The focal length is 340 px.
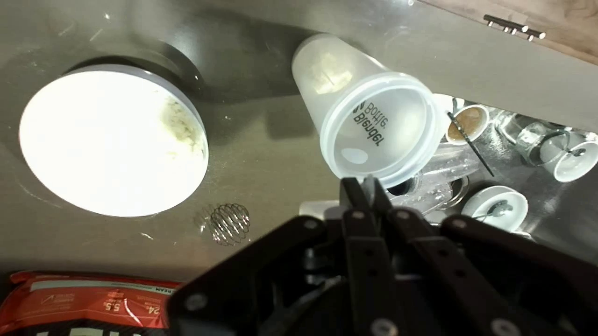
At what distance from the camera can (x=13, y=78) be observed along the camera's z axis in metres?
0.343

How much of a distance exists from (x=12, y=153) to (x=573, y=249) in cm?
126.2

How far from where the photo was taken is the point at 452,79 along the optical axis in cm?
44.1

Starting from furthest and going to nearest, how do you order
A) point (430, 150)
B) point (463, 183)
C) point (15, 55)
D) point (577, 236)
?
1. point (577, 236)
2. point (463, 183)
3. point (15, 55)
4. point (430, 150)

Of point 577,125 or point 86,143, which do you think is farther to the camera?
point 577,125

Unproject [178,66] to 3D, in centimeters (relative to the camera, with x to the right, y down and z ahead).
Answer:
(-13.3, -11.0, 37.0)

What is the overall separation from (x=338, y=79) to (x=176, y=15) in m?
0.193

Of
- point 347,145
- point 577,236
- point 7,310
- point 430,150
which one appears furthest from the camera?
point 577,236

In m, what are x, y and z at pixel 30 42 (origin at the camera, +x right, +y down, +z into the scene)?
(-0.261, -0.121, 0.330)

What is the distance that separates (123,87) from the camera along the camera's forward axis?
303mm

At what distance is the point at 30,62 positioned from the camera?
0.339 meters

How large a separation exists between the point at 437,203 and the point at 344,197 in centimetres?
63.5

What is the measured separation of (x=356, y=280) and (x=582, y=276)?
63 millimetres

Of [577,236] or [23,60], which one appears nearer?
[23,60]

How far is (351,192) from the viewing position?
15.4 centimetres

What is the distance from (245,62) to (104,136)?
16.3cm

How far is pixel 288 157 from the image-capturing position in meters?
0.453

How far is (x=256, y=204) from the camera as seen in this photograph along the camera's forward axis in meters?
0.474

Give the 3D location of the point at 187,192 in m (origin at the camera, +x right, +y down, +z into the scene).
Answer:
(-0.122, 0.026, 0.366)

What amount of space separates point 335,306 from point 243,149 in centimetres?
36.1

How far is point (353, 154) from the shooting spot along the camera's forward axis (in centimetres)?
30.3

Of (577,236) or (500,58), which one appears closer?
(500,58)

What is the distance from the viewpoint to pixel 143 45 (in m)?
0.352
